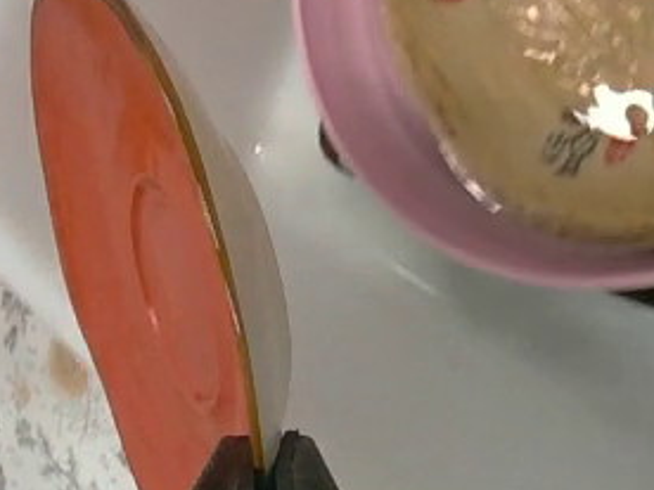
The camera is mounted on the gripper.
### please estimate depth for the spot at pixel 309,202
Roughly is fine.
roughly 0.38 metres

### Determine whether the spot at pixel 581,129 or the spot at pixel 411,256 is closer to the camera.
the spot at pixel 581,129

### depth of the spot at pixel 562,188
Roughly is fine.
roughly 0.24 metres

